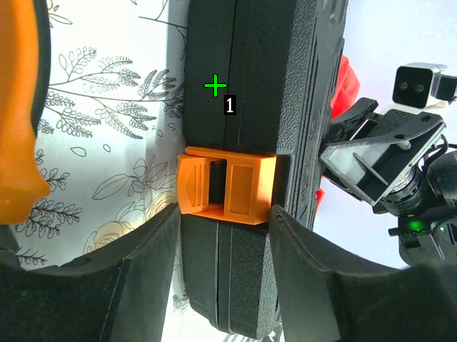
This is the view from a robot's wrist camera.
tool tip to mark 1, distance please 64mm.
